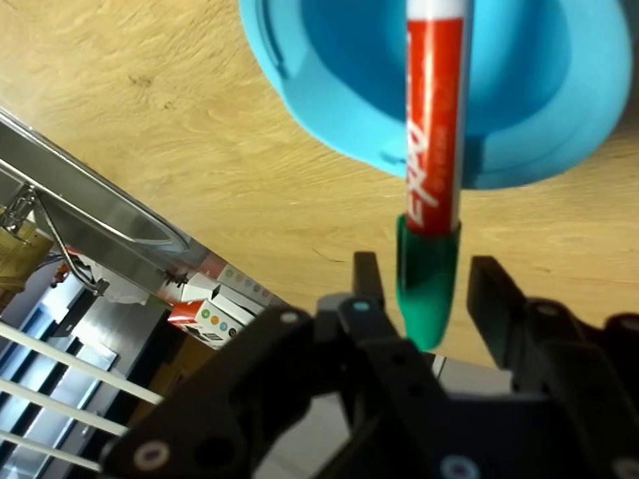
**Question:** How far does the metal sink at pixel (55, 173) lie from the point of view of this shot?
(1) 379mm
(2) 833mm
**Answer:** (2) 833mm

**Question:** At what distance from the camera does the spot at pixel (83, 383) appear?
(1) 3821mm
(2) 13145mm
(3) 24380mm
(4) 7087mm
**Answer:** (1) 3821mm

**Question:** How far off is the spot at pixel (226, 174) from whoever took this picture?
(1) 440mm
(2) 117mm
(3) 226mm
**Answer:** (1) 440mm

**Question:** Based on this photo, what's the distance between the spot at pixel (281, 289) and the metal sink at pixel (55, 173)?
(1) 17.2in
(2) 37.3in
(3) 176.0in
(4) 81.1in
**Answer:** (1) 17.2in

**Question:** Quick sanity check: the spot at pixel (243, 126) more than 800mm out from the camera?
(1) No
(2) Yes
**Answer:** (1) No

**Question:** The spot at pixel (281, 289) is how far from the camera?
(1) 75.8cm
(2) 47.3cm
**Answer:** (1) 75.8cm

